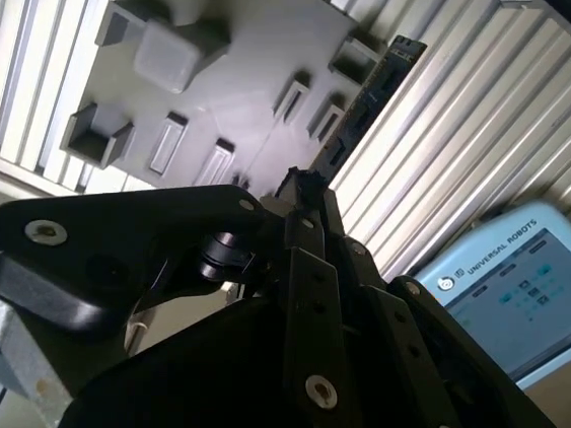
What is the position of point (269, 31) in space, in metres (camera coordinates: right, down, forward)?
(-0.013, -0.146, 0.322)

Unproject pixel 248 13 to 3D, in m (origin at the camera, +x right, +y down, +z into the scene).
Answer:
(-0.029, -0.158, 0.316)

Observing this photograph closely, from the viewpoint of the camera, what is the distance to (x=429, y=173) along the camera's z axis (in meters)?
0.383

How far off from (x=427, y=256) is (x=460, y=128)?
14.1 cm

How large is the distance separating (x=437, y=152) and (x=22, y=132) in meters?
0.385

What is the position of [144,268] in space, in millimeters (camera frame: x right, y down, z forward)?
(-26, 10, 76)

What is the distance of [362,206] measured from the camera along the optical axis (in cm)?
40.2

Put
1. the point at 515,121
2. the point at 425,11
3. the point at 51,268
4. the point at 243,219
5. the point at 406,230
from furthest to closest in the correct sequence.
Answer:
the point at 406,230, the point at 515,121, the point at 425,11, the point at 243,219, the point at 51,268

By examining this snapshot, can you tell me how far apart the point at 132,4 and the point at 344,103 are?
7.17 inches

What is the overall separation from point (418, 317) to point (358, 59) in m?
0.258

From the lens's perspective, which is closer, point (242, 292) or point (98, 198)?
point (98, 198)

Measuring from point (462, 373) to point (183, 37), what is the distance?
0.190m

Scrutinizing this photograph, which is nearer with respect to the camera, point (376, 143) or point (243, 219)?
point (243, 219)

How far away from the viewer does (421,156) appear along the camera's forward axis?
375mm

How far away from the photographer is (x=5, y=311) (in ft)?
0.221

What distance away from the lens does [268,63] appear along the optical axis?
13.11 inches

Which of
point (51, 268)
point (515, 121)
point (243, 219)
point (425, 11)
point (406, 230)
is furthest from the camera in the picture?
point (406, 230)

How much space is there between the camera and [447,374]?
0.312 ft

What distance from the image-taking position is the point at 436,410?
0.067 meters

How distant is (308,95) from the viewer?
34.3 cm

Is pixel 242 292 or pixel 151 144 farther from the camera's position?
pixel 151 144

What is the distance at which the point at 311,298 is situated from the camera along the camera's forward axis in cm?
8.3

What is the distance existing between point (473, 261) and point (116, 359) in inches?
15.31
